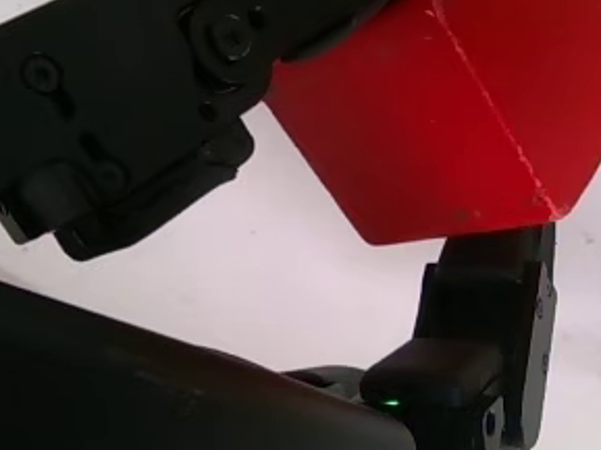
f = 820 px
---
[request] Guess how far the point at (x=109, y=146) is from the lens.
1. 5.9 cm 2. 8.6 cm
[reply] 2
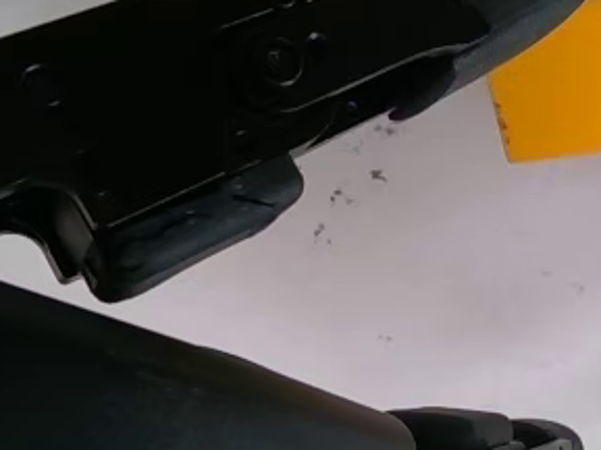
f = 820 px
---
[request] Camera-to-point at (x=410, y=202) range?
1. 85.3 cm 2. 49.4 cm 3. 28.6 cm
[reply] 3
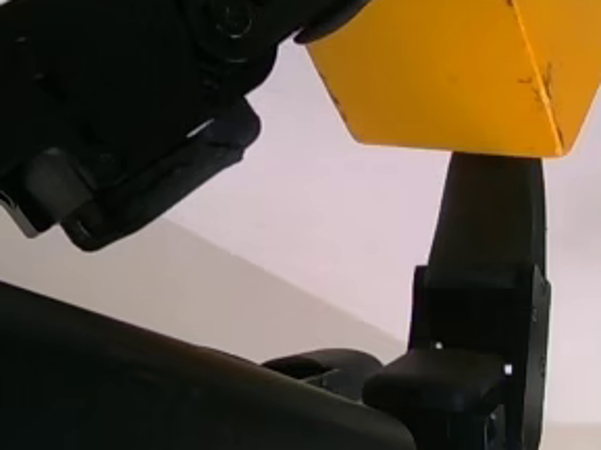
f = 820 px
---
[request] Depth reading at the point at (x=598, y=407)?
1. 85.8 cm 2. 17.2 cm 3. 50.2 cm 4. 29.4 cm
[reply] 1
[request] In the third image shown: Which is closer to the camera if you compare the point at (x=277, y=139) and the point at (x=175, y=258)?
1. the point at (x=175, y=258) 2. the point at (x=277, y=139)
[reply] 2
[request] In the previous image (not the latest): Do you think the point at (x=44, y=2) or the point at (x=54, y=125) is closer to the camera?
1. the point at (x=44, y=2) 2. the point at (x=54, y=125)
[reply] 2
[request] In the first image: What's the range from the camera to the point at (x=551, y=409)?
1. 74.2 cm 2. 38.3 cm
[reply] 2
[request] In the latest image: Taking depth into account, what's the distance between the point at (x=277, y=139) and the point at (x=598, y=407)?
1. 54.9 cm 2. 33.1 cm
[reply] 1
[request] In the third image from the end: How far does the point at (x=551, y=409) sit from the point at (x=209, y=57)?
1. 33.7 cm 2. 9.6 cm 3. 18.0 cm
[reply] 1
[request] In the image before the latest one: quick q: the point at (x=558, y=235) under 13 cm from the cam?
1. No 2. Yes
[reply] 1
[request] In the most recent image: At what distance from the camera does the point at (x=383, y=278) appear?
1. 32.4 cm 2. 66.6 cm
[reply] 2
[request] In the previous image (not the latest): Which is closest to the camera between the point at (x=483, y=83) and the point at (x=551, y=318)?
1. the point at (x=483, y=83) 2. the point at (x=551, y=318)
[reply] 1
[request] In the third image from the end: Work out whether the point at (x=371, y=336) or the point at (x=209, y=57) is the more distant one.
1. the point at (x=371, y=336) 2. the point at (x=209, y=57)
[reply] 1
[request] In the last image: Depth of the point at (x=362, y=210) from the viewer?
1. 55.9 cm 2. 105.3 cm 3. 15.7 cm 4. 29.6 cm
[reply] 1
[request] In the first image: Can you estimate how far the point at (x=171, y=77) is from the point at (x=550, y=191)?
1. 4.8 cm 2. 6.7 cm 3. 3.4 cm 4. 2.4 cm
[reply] 2
